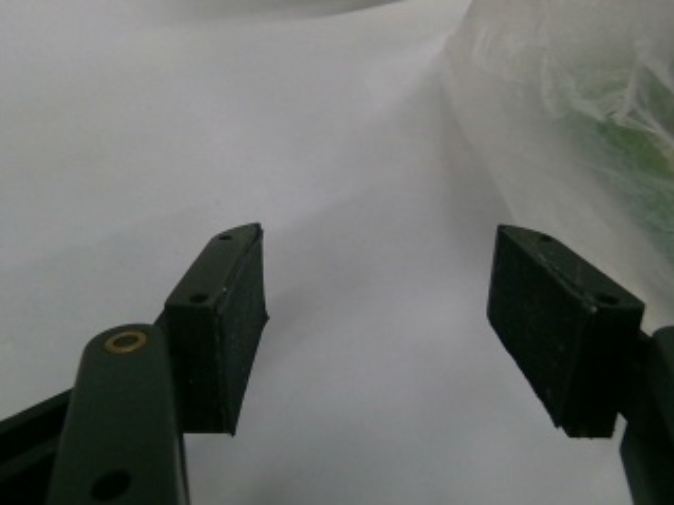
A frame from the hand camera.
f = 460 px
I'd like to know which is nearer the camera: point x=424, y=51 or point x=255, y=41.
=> Point x=255, y=41.
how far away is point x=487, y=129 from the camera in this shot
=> 8 in.
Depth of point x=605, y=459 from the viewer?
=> 6 in.
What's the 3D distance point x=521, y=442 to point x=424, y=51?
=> 7 in.
